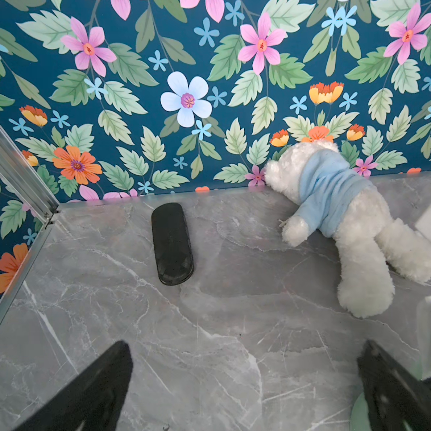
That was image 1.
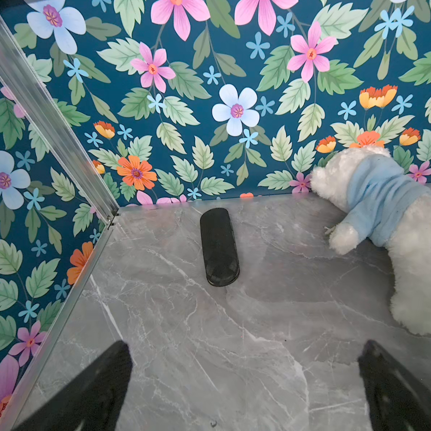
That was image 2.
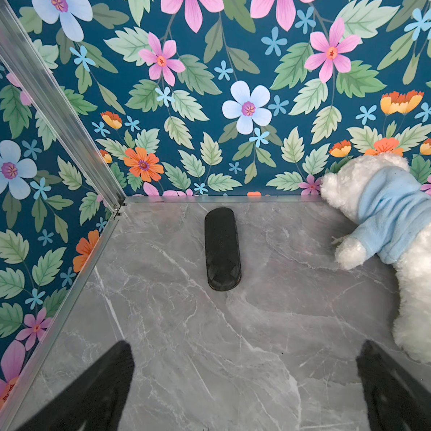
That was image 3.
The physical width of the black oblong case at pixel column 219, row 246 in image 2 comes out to 6.0 centimetres.
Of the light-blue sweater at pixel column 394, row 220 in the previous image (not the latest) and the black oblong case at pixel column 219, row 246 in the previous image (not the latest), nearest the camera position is the light-blue sweater.
